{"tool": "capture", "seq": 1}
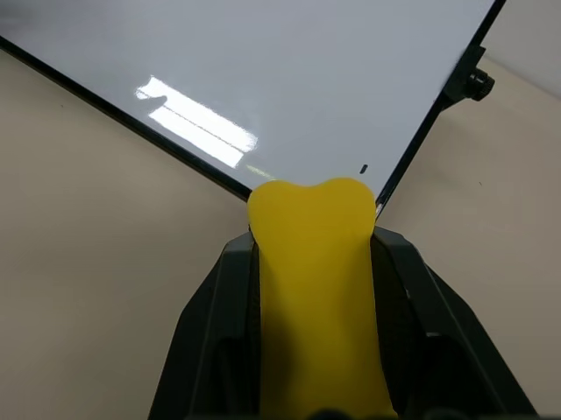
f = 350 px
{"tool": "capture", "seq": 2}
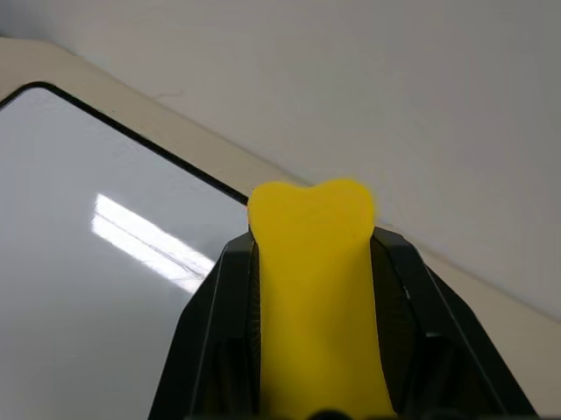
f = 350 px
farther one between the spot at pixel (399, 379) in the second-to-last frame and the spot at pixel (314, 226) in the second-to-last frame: The spot at pixel (314, 226) in the second-to-last frame
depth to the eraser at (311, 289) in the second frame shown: 84 mm
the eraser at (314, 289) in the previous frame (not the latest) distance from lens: 83 mm
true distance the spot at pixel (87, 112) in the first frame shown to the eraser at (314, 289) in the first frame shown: 159 mm
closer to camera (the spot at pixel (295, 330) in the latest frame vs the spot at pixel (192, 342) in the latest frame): The spot at pixel (192, 342) in the latest frame
